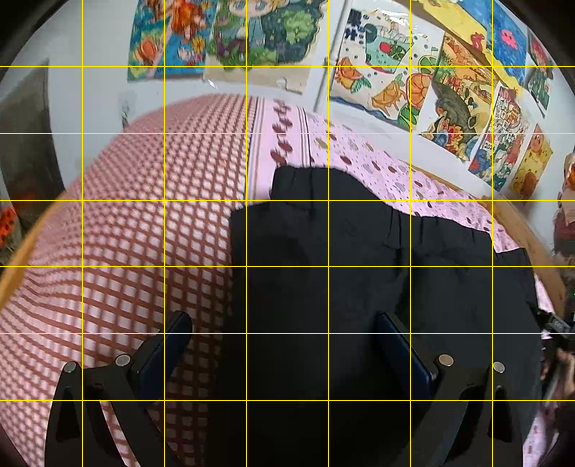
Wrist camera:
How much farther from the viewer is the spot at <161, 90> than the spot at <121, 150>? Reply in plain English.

Approximately 23.8 centimeters.

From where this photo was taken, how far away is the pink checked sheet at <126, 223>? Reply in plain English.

11.8 centimeters or so.

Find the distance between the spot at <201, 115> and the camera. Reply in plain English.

The depth is 20.7 centimeters.

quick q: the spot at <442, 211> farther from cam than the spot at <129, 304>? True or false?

True.

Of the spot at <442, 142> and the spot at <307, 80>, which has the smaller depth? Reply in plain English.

I'd say the spot at <307, 80>.

